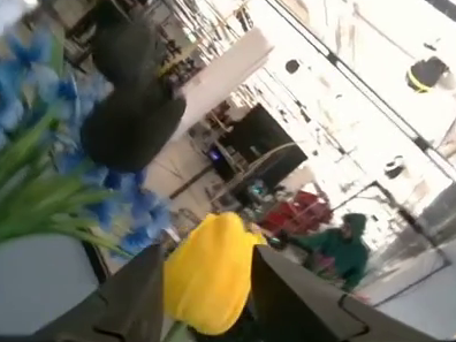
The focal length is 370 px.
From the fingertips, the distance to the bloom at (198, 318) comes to 1.0 in.
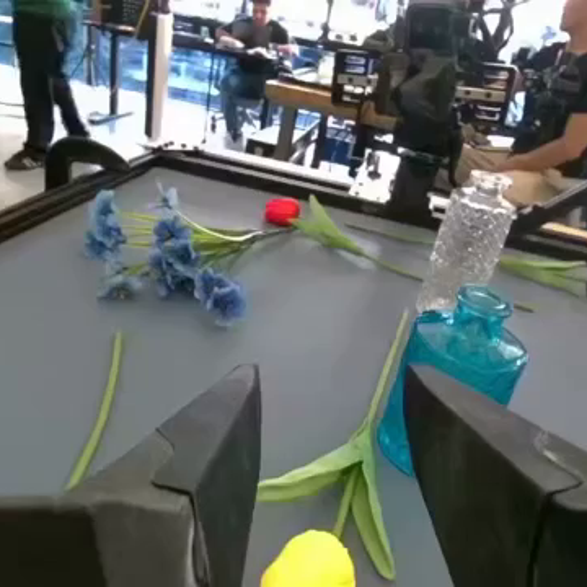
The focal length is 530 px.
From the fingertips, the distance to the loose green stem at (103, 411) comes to 9.3 in.
